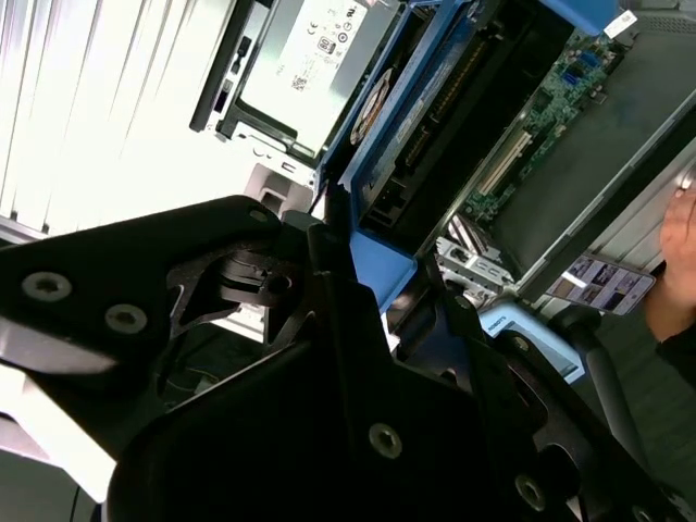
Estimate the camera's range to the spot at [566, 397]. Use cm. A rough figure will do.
about 11cm

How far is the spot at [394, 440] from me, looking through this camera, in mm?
about 67mm

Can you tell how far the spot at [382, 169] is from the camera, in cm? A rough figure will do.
about 14cm

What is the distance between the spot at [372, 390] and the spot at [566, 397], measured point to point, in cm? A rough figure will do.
about 6cm

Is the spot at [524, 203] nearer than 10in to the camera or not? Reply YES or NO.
NO

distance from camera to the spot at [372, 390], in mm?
about 74mm

